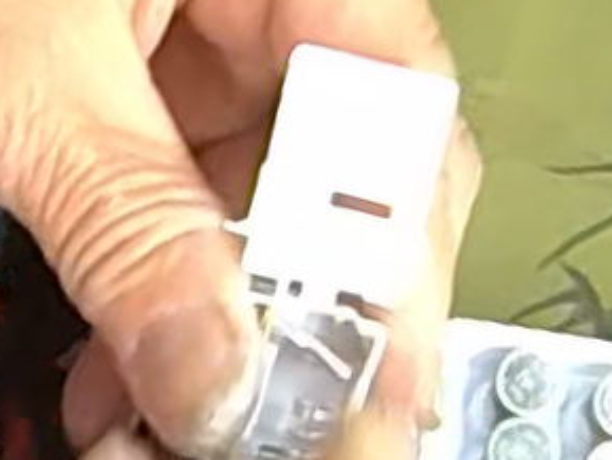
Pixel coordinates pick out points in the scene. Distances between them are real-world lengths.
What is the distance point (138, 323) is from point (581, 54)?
5.74 inches

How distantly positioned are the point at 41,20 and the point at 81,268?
0.097 feet

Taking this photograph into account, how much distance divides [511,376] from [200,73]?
7.2 centimetres

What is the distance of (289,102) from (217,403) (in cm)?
3.6

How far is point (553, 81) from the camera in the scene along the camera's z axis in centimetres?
27.7

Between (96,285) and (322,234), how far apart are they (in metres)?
0.028

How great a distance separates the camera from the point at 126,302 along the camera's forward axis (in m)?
0.163

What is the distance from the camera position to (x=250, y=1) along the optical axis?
0.178 meters

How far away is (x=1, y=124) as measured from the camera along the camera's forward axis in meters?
0.163

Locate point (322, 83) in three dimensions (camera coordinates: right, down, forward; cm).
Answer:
(0.2, -1.7, 16.0)

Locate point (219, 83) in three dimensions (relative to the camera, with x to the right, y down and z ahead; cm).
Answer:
(-1.2, -2.0, 19.4)

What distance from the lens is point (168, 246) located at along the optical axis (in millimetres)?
163

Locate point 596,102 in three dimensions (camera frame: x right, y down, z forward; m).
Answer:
(0.058, -0.025, 0.276)

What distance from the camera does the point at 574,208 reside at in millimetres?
270

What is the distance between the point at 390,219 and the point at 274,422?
0.033 meters

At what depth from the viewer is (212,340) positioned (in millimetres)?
156

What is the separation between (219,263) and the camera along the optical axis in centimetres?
16.2

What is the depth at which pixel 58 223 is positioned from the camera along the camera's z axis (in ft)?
0.544
